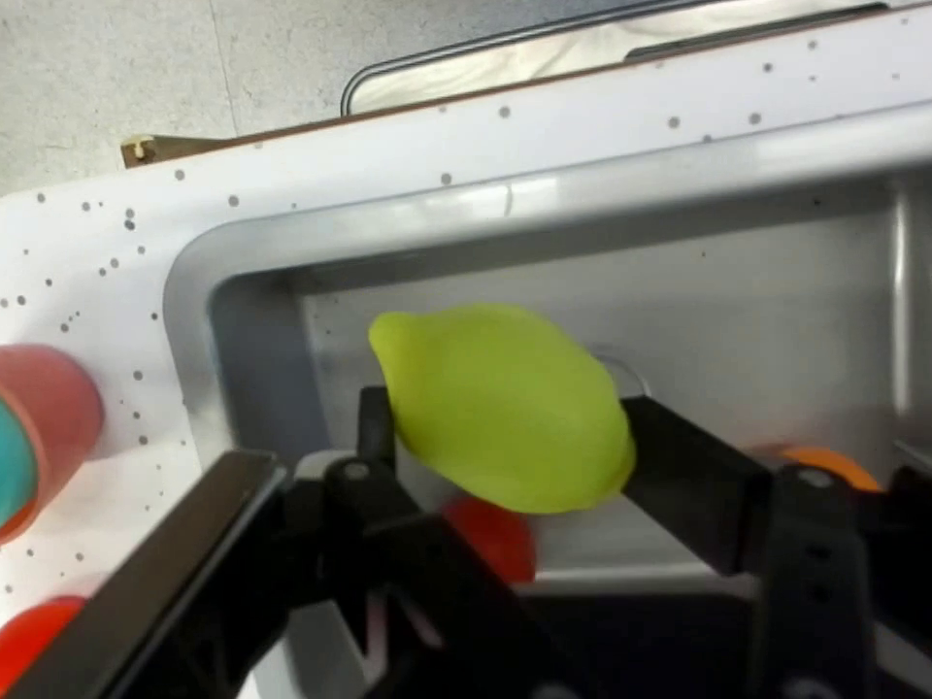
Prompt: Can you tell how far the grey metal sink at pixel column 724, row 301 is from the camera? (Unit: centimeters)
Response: approx. 24.7 centimeters

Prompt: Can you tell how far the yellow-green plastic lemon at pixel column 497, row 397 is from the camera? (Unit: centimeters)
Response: approx. 14.3 centimeters

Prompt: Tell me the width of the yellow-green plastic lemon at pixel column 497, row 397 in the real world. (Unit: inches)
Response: approx. 1.9 inches

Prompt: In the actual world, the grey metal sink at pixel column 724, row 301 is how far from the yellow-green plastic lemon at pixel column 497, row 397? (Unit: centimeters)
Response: approx. 14.3 centimeters

